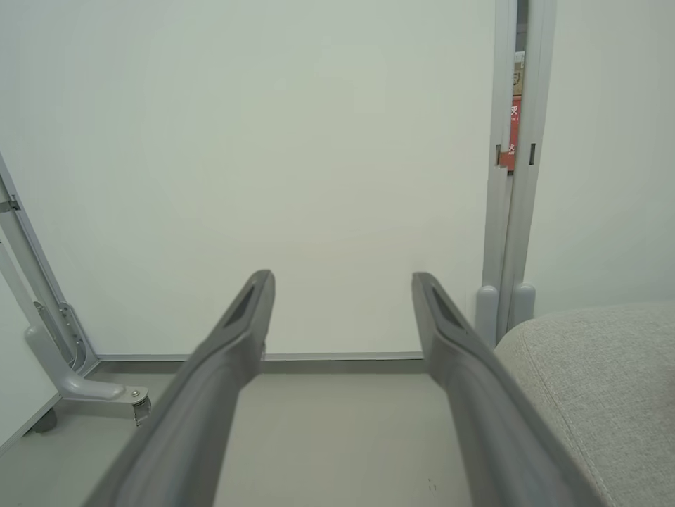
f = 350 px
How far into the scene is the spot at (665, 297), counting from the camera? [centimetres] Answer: It's 64.7 cm away.
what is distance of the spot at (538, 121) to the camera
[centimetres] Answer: About 56.0 cm from the camera.
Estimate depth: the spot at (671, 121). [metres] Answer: Estimated at 0.533 m.
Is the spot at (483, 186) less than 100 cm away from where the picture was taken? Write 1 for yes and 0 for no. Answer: 1
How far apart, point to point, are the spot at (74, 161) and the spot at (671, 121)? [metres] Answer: Straight line: 1.066 m.
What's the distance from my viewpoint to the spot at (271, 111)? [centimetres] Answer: Roughly 59.6 cm from the viewpoint.
